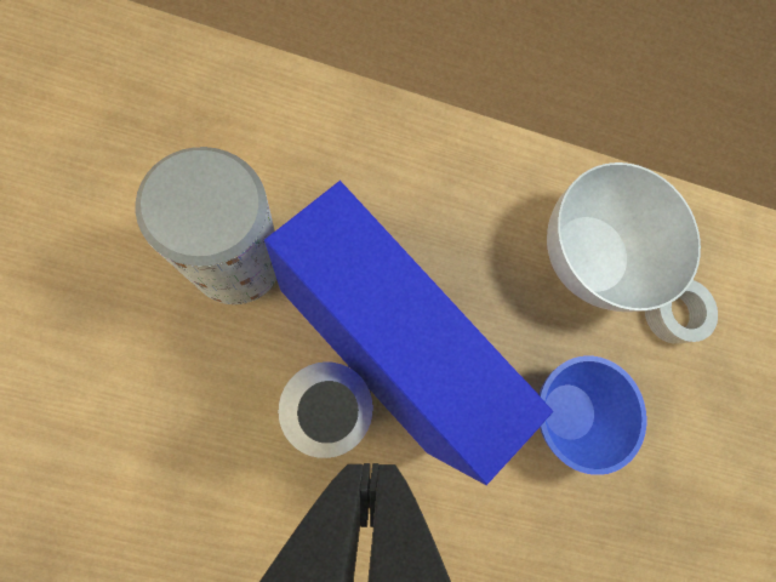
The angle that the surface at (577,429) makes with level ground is 1°.
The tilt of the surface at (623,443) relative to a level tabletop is 69°.
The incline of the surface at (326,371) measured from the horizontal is 61°.
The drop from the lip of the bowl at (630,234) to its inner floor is 5.2 cm.
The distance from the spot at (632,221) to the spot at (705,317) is 9.8 cm.
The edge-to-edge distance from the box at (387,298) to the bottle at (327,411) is 0.6 cm.
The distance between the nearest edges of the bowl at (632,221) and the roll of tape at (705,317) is 1.5 cm.
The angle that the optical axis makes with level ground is 75°.
